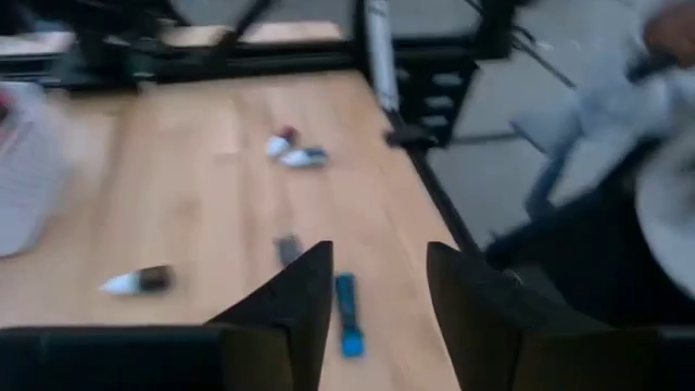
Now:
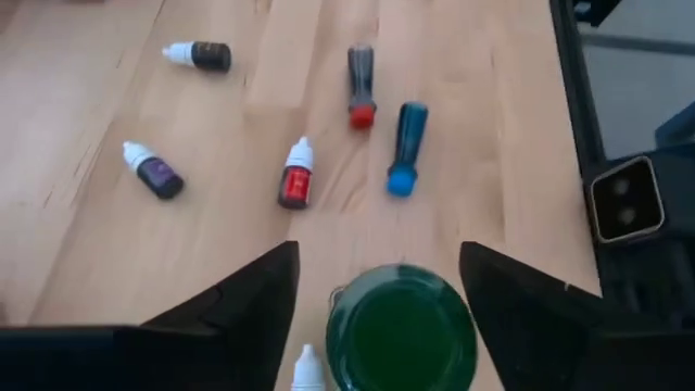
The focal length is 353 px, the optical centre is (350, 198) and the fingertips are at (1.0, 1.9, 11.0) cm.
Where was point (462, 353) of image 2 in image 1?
out of view
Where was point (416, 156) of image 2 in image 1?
[355, 318]
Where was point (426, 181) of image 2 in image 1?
[372, 336]
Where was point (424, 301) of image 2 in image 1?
out of view
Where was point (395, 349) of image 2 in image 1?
out of view
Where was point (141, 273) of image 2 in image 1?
out of view
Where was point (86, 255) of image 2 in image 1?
out of view
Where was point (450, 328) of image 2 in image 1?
out of view
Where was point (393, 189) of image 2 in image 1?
[348, 352]
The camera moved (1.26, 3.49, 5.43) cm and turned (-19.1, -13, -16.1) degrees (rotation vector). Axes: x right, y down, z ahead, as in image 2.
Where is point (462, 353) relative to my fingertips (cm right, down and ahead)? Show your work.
In image 1: out of view, so can't triangulate
Depth: about 10.1 cm
Right of the camera = (x - centre x) * depth / focal length = (462 - 350) * 10.1 / 353 = 3.2 cm
Down from the camera = (y - centre y) * depth / focal length = (353 - 198) * 10.1 / 353 = 4.4 cm
From the fingertips = (right, down, depth) - fingertips = (3.2, 4.4, 10.1) - (1.0, 1.9, 11.0) = (2.2, 2.5, -0.9) cm
If I closed now, would that point be between the fingertips? no
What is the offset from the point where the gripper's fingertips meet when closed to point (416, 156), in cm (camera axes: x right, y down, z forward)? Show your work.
In image 1: (355, 318)
Lens distortion: small
Corrected for the turn = (355, 318) rotated by (19.1, 13, 16.1) degrees = (417, 206)
Shift in y = 206 - 156 = 50 px
Pixels from centre = 206 - 198 = 8 px
Depth = (focal length * move down - pixels from centre * move ahead) / shift = (353 * 3.49 - 8 * 5.43) / 50 = (1231.97 - 43.44) / 50 = 1188.53 / 50 = 23.8 cm
Right of the camera = (x - centre x) * depth / focal length = (416 - 350) * 23.8 / 353 = 4.4 cm
Down from the camera = (y - centre y) * depth / focal length = (156 - 198) * 23.8 / 353 = -2.8 cm
From the fingertips = (right, down, depth) - fingertips = (4.4, -2.8, 23.8) - (1.0, 1.9, 11.0) = (3.4, -4.7, 12.8) cm
If I closed now, would that point be between the fingertips? no
